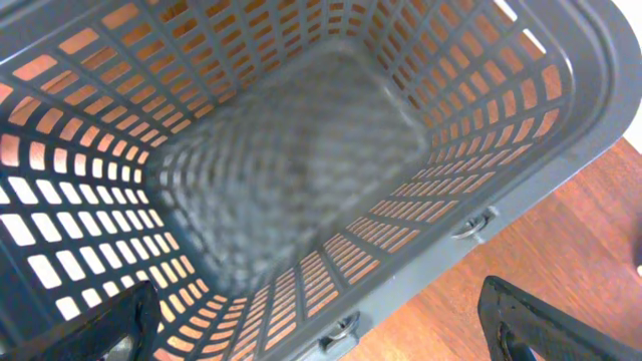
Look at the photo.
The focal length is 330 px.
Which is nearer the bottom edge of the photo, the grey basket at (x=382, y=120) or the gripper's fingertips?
the gripper's fingertips
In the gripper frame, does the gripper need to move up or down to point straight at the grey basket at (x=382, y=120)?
down
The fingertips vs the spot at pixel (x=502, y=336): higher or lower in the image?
higher
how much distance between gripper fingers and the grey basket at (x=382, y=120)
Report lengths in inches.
15.7 inches
